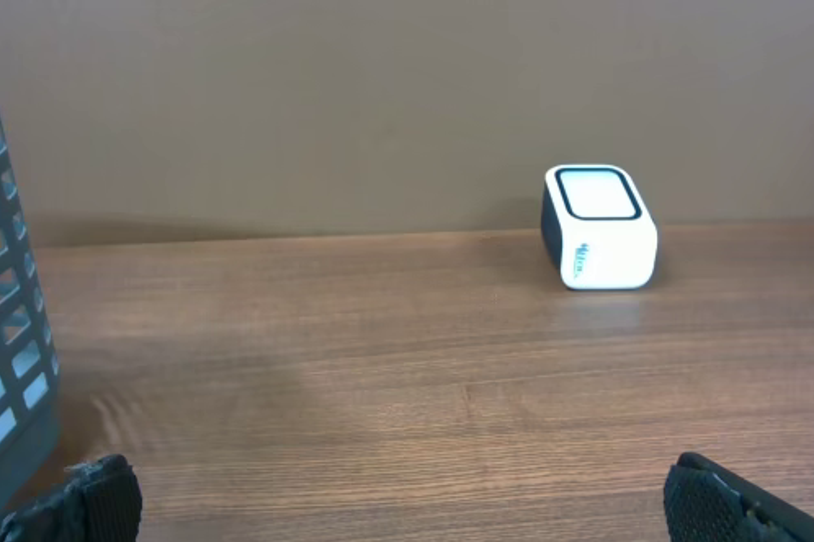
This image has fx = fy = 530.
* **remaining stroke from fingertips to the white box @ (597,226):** 39 cm
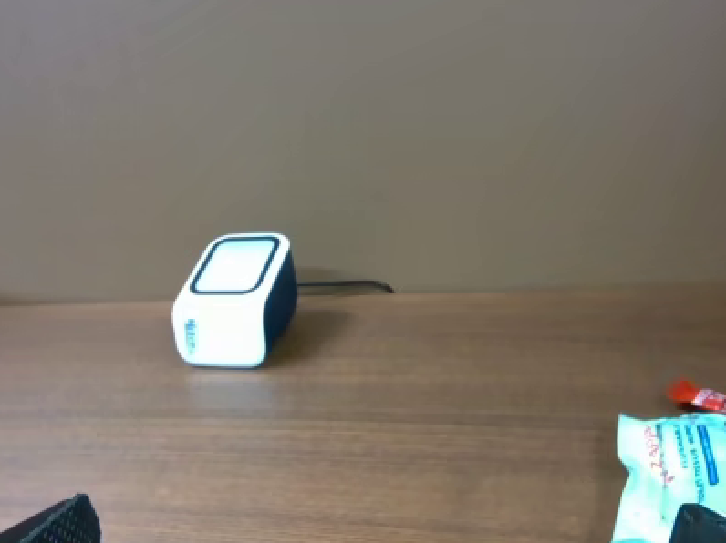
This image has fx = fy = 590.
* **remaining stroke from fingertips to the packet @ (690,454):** 20 cm
